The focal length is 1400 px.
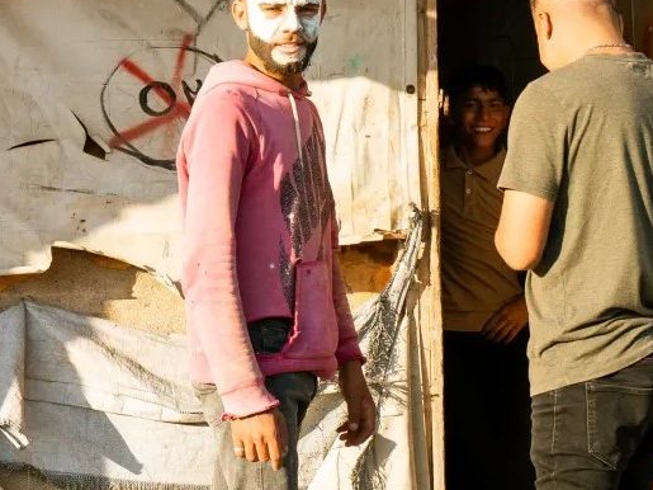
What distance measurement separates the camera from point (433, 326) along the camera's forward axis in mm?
5246

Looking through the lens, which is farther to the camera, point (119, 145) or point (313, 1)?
point (119, 145)

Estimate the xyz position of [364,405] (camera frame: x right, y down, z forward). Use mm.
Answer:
(98, 418, 3696)

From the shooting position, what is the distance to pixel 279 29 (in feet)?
11.4

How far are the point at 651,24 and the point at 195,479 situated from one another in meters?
2.67

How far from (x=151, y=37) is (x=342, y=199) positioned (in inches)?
36.7

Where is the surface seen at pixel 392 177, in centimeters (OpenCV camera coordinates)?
(24, -25, 525)

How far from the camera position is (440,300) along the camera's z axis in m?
5.36

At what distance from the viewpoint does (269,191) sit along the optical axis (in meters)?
3.31

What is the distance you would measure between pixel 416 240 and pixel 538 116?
5.64 feet

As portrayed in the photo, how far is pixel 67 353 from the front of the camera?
5043mm

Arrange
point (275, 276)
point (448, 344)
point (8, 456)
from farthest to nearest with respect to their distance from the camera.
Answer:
point (448, 344), point (8, 456), point (275, 276)

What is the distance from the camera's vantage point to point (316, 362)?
334 cm

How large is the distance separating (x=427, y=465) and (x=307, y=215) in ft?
6.92

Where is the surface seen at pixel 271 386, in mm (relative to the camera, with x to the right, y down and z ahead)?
(-128, 330, 3287)

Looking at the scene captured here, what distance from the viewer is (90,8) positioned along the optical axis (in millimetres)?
5097

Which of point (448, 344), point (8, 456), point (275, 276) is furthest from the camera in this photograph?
point (448, 344)

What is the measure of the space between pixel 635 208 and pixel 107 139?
2.28m

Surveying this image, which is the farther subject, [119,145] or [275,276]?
[119,145]

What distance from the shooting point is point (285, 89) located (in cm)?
345

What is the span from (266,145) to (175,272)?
1.84 metres

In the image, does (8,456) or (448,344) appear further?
(448,344)

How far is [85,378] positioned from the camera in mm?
5048
